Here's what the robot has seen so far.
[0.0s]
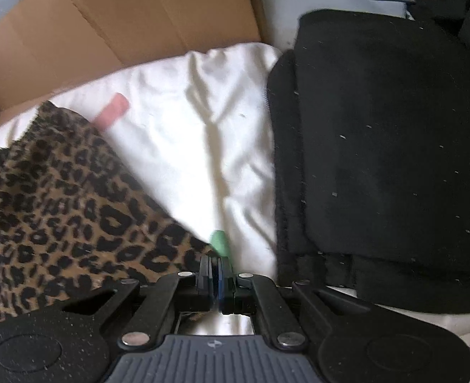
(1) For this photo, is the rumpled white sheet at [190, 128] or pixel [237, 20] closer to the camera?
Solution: rumpled white sheet at [190, 128]
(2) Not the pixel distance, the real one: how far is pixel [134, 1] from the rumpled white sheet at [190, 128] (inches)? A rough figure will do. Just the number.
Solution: 8
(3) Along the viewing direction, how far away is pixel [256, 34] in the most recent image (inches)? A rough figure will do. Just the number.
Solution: 11
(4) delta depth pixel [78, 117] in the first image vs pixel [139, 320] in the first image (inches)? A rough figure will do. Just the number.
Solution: 9
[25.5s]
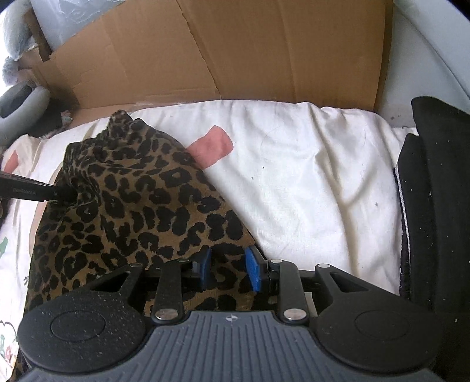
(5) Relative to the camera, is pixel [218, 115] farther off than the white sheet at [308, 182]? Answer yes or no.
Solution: yes
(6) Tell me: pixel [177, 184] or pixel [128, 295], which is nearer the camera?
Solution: pixel [128, 295]
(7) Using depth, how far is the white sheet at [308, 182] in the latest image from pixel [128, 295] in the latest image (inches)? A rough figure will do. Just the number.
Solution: 6
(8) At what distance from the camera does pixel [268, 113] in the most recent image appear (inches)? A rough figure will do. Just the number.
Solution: 9
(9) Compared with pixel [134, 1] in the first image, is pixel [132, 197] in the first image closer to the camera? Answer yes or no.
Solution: yes
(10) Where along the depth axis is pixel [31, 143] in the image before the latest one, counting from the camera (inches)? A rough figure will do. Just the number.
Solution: 10
